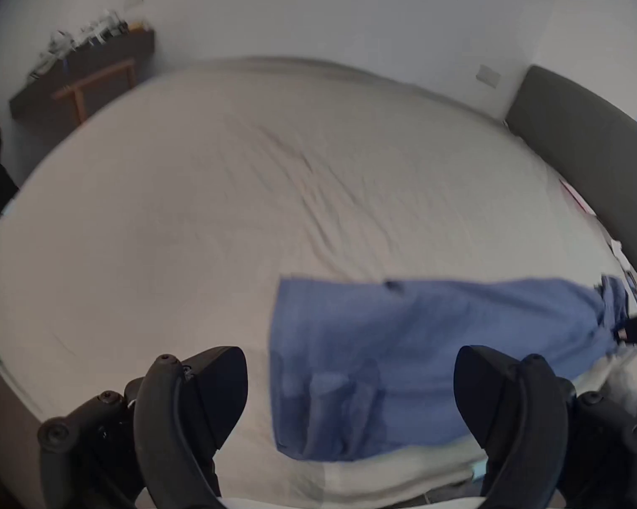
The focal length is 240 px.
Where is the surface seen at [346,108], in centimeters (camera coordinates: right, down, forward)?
(6.7, -39.9, 56.6)

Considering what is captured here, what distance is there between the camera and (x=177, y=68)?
0.942m

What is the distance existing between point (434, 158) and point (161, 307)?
542 mm

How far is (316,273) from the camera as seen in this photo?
23.9 cm

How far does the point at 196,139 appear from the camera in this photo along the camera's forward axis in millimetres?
380

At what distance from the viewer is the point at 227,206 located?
0.922 ft

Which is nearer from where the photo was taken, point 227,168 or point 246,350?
point 246,350

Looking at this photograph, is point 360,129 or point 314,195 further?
point 360,129

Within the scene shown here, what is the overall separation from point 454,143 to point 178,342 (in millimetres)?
734

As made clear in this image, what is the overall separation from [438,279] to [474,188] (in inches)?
11.03

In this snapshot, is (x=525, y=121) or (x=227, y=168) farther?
(x=525, y=121)

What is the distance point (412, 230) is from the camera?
29.5 cm

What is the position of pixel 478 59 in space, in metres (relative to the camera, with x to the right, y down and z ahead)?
(0.890, -1.142, 0.841)

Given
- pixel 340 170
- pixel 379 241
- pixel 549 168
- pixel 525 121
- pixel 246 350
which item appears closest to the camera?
pixel 246 350

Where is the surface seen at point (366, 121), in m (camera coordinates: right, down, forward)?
(0.114, -0.334, 0.524)

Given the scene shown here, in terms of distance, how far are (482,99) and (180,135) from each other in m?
1.628

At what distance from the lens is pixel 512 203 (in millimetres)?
395

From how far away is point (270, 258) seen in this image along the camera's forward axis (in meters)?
0.243

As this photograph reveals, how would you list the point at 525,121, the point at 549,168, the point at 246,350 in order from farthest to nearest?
the point at 525,121, the point at 549,168, the point at 246,350

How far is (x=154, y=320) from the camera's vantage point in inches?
7.32

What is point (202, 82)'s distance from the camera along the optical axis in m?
0.655

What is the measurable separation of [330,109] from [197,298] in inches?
21.83

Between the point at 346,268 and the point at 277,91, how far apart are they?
0.632m
